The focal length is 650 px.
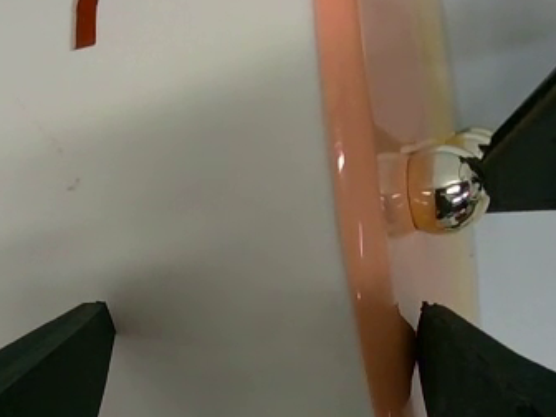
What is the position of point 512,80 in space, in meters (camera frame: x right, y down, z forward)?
(0.125, -0.068, 0.346)

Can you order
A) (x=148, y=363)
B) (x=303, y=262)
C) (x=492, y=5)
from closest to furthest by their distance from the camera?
(x=303, y=262)
(x=148, y=363)
(x=492, y=5)

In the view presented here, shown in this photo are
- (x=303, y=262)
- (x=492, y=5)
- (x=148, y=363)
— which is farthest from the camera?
(x=492, y=5)

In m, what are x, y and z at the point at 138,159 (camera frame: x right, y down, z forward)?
(-0.030, -0.010, 0.141)

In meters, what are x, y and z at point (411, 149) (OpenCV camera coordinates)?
(0.034, -0.015, 0.168)

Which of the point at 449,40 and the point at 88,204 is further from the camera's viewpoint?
the point at 449,40

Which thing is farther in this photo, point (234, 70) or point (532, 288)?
point (532, 288)

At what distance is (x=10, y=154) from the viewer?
15.4cm

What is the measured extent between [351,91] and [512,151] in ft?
0.336

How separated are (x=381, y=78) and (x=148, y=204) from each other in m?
0.058

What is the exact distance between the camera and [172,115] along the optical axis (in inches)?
5.42

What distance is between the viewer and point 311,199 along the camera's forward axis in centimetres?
12.8

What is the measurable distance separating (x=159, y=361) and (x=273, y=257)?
4.0cm

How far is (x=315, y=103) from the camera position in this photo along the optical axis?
0.126m

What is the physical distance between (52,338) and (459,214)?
0.318ft

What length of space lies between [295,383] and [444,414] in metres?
0.032

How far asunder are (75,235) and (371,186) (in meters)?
0.069

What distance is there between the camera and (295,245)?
130 mm

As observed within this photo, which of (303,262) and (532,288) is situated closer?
(303,262)

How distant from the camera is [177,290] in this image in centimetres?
14.2

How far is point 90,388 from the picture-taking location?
13.6 centimetres

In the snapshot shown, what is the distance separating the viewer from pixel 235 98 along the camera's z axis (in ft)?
0.433

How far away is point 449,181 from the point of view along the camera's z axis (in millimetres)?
156
